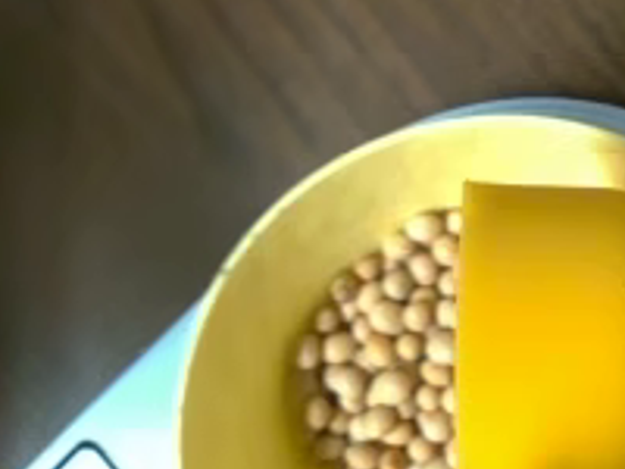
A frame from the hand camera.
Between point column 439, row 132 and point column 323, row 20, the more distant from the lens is point column 323, row 20.
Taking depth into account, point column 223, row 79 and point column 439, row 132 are 11.2cm apart.
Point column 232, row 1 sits 27.8cm from the camera.
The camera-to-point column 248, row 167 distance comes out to 27.5cm.
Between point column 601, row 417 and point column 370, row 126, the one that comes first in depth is point column 601, row 417.
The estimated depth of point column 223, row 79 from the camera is 27.8cm.
